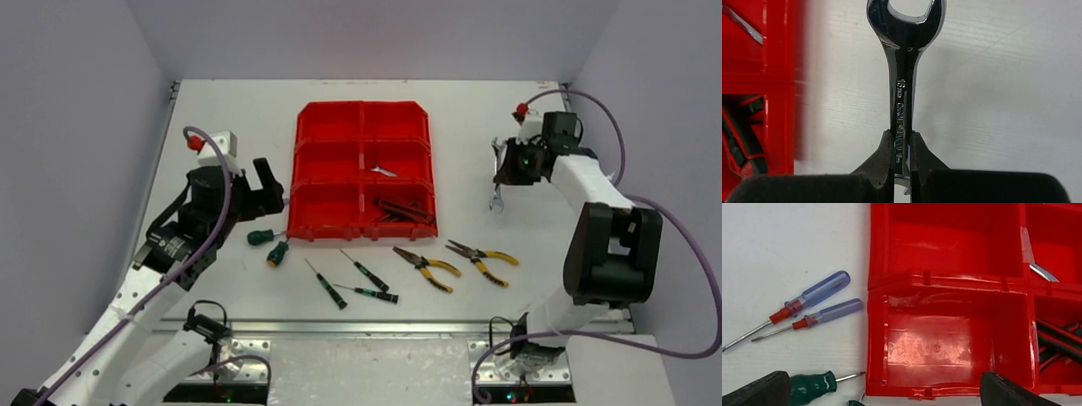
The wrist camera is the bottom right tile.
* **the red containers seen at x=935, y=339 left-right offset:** 5.4 cm right
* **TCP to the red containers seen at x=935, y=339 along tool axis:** 17.2 cm
